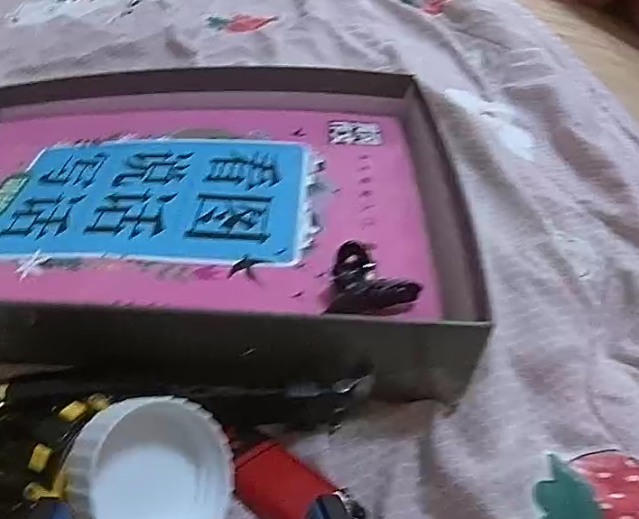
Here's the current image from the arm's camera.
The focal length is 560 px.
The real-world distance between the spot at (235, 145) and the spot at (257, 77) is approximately 6.3 cm.
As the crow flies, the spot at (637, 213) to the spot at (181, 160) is 26.9 cm.
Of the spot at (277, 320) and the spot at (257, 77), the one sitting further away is the spot at (257, 77).
